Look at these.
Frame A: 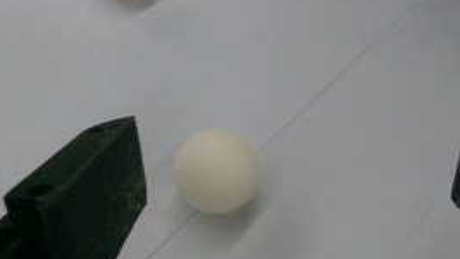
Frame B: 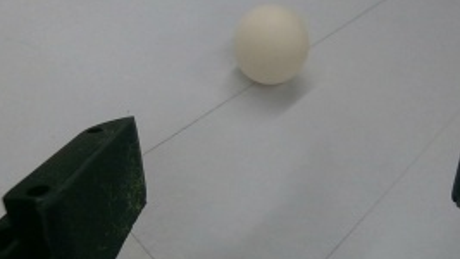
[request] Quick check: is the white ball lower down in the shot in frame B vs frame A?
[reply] no
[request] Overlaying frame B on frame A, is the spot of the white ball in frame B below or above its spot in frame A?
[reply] above
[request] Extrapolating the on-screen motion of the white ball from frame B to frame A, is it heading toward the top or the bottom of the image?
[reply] the bottom
